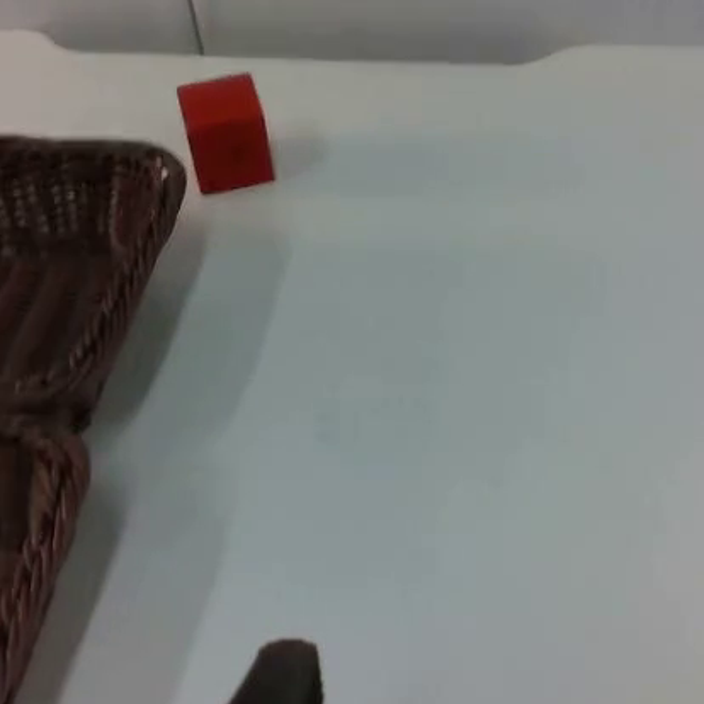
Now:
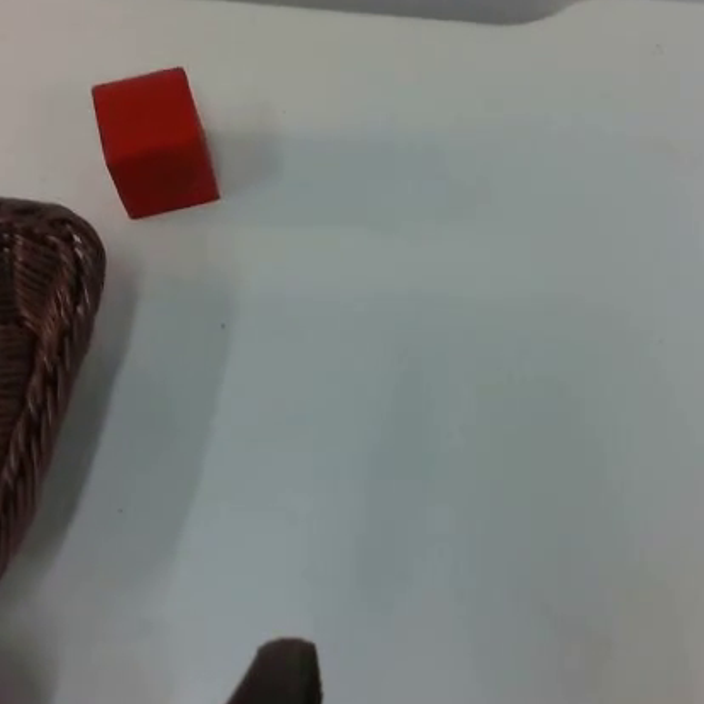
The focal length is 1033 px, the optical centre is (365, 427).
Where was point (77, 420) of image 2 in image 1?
[154, 327]
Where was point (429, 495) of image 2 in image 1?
[458, 367]
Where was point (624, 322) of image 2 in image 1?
[621, 246]
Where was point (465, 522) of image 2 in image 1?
[490, 384]
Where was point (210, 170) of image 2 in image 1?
[268, 154]
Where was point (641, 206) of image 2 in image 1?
[631, 172]
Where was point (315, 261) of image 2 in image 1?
[357, 217]
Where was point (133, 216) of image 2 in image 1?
[204, 192]
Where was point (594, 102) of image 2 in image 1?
[586, 110]
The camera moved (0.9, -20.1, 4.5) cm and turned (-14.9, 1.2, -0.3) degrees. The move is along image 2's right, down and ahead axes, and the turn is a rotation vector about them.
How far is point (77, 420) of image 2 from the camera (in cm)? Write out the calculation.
In image 1: (154, 327)
Lens distortion: small
Corrected for the turn = (154, 327) rotated by (14.9, -1.2, 0.3) degrees = (119, 40)
Disparity in y = 40 - 420 = -380 px
Pixels from centre = 40 - 427 = -387 px
Depth = (focal length · move down - pixels from centre · move ahead) / disparity = (1033 · (-20.1) - (-387) · 4.5) / (-380) = (-20763.3 - (-1741.5)) / (-380) = -19021.8 / (-380) = 50.1 cm
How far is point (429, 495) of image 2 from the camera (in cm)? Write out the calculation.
In image 1: (458, 367)
Lens distortion: small
Corrected for the turn = (458, 367) rotated by (14.9, -1.2, 0.3) degrees = (441, 88)
Disparity in y = 88 - 495 = -407 px
Pixels from centre = 88 - 427 = -339 px
Depth = (focal length · move down - pixels from centre · move ahead) / disparity = (1033 · (-20.1) - (-339) · 4.5) / (-407) = (-20763.3 - (-1525.5)) / (-407) = -19237.8 / (-407) = 47.3 cm
